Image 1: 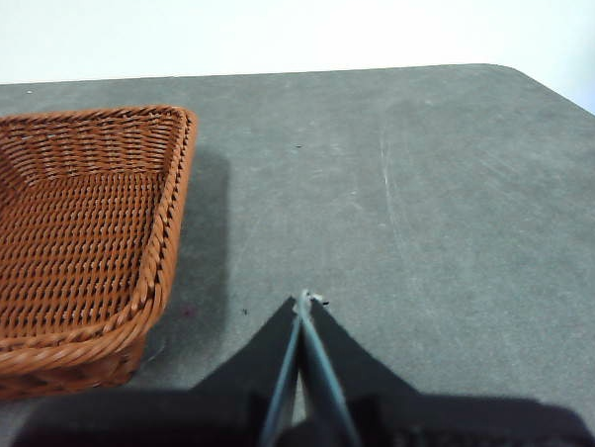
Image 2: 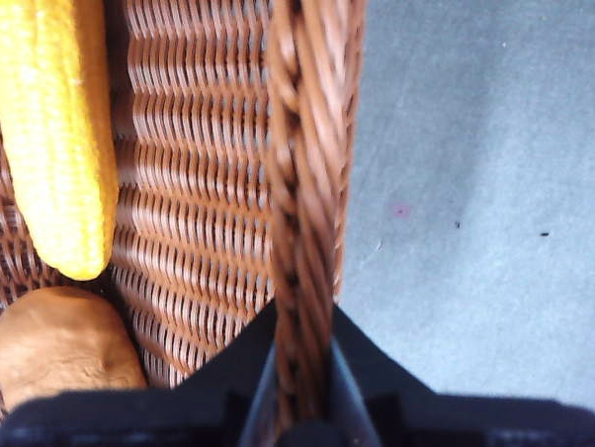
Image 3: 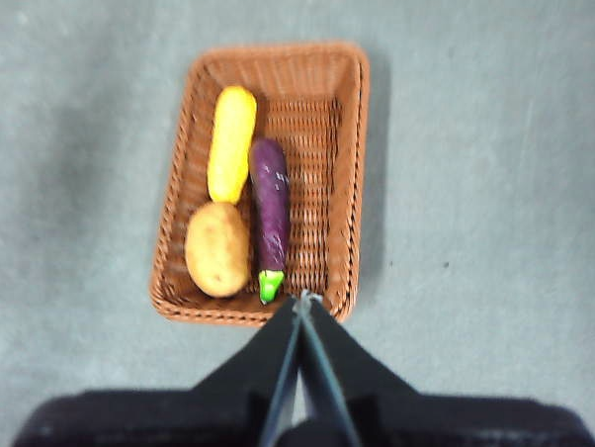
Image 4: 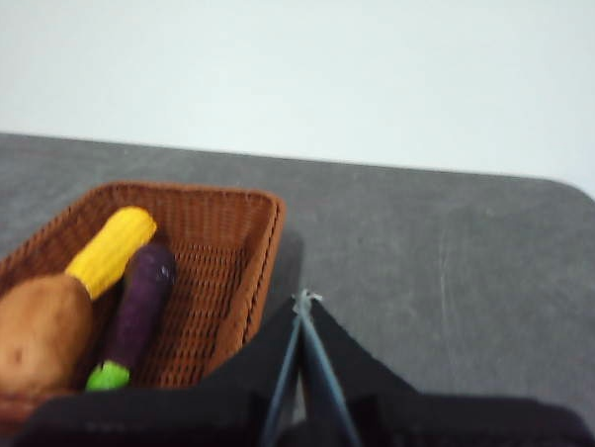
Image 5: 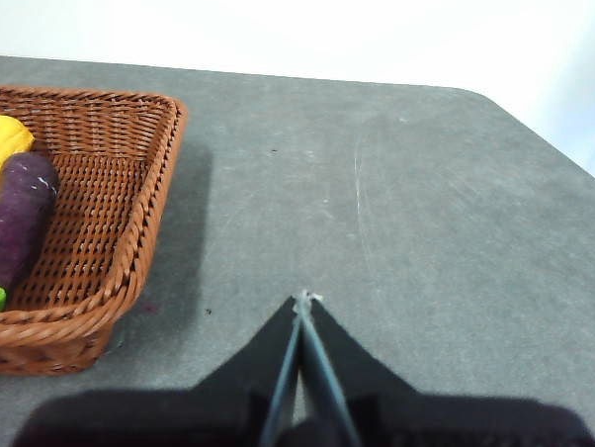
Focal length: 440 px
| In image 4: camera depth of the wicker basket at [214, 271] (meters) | 0.428 |
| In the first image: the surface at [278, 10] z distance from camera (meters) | 0.659 |
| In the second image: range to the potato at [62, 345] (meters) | 0.205 |
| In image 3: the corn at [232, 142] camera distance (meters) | 0.462 |
